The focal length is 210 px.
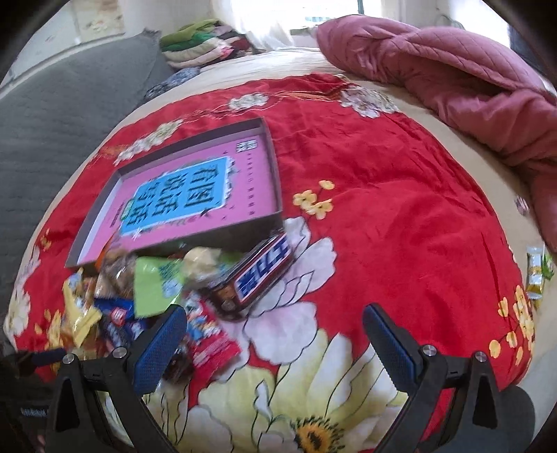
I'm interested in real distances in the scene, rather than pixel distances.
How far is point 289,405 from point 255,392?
0.077ft

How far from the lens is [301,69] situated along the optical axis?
0.62 meters

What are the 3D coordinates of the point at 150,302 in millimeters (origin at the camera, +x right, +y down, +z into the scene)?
(-82, 39, 120)

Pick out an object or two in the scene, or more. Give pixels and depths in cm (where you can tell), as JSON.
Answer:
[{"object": "pink quilt", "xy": [452, 80]}, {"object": "small yellow-green packet", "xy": [535, 275]}, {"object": "grey shallow box", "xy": [272, 164]}, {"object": "green packet", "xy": [157, 282], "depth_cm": 13.8}, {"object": "dark chocolate bar", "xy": [258, 272], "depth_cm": 14.9}, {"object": "blue label", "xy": [195, 195], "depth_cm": 24.9}]

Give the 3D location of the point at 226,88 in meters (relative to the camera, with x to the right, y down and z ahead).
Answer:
(-0.166, -0.520, 0.564)

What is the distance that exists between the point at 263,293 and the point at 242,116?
36.0 cm

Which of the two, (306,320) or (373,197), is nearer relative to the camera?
(306,320)

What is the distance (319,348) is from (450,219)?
7.62 inches

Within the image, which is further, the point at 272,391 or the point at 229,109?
the point at 229,109

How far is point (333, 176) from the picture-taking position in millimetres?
236

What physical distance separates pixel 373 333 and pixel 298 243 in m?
0.11

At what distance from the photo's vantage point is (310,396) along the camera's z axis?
0.355 ft

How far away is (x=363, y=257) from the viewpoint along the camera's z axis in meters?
0.16

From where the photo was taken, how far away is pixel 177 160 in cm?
32.1

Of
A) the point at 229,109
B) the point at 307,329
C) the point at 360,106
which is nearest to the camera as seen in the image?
the point at 307,329

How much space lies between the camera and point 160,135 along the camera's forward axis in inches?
16.15

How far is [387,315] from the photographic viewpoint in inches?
3.52

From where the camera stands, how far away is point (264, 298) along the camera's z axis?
16.0 centimetres
